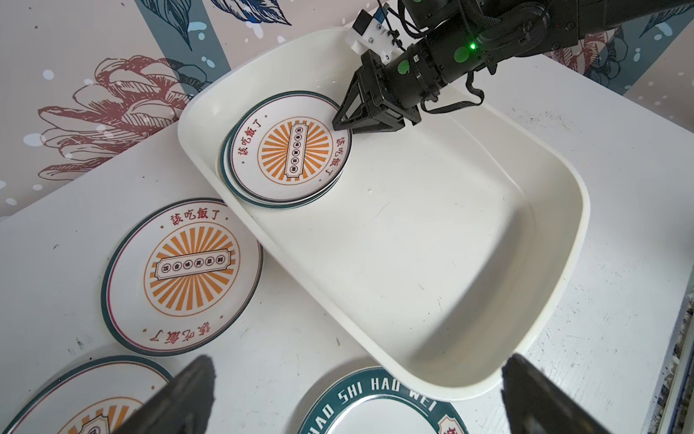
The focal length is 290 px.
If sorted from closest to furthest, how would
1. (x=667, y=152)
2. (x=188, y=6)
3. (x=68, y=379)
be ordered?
(x=68, y=379) < (x=188, y=6) < (x=667, y=152)

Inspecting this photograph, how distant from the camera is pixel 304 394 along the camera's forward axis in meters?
0.321

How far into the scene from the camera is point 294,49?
455mm

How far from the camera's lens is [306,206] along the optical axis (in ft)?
1.368

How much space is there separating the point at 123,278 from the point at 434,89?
42.2 centimetres

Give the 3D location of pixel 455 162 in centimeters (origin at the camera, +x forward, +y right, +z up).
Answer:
(44.9, 16.9, 8.0)

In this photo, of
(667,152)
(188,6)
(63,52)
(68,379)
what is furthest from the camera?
(667,152)

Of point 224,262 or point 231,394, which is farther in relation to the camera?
point 224,262

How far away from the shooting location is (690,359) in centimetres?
34.4

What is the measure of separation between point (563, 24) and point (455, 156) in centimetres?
23.1

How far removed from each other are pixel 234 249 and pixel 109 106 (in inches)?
10.65

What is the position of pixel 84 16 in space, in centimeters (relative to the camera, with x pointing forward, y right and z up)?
(35.0, -31.3, 22.4)

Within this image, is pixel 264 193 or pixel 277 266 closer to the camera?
pixel 277 266

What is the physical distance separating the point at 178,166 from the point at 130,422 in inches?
17.46

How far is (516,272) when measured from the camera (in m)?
0.365

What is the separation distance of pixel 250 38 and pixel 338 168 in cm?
29.2

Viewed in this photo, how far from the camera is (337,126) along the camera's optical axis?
1.324 feet

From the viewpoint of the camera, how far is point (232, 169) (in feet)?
1.360

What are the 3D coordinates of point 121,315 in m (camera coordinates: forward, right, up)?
(0.347, -0.254, -0.102)

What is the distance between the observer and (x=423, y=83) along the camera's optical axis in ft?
1.055

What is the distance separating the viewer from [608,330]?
1.151 feet

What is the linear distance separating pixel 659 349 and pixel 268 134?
56.7cm

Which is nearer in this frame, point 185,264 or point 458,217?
point 185,264
